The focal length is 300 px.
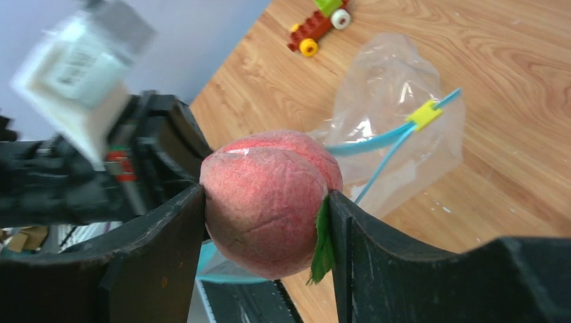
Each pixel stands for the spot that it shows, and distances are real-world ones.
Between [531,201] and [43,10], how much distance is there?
28.07 inches

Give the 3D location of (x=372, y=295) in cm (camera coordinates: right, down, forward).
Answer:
(2.2, 3.4, 7.7)

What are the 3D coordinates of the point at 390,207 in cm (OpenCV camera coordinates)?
(11.7, 5.1, 34.0)

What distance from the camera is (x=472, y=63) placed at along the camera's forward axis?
1.121 feet

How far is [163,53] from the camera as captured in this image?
615mm

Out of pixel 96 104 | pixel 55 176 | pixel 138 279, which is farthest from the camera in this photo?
pixel 55 176

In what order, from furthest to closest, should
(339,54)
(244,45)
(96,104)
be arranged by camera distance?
(244,45) → (339,54) → (96,104)

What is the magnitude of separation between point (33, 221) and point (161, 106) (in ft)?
0.35

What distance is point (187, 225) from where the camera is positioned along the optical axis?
0.386 ft

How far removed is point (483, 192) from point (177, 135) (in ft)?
0.95

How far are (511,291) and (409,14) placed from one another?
0.46 metres

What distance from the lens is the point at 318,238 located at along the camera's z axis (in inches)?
5.16

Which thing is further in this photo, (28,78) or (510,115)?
(510,115)

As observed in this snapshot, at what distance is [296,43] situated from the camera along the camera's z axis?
19.15 inches

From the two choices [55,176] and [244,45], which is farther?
[244,45]

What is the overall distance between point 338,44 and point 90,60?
0.41 meters

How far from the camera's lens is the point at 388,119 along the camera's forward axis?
38.1 cm

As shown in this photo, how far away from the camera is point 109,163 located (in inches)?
5.77

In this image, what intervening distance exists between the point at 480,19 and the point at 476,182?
196mm

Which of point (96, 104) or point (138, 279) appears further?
point (96, 104)

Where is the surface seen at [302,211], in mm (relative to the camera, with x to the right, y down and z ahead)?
(7, 21, 129)

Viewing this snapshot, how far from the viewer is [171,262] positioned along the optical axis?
10.0 centimetres

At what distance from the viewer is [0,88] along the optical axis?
1.691ft
